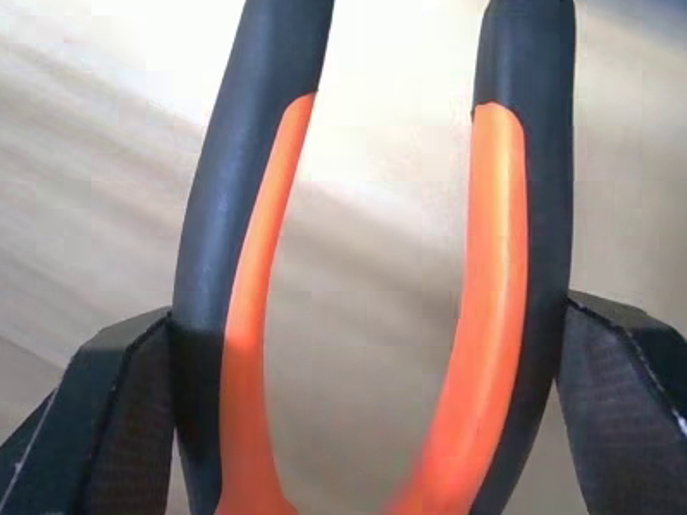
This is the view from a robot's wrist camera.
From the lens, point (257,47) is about 9 cm away.
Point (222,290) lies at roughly 8 cm from the camera.
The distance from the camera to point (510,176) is 9 cm.
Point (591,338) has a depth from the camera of 9 cm.
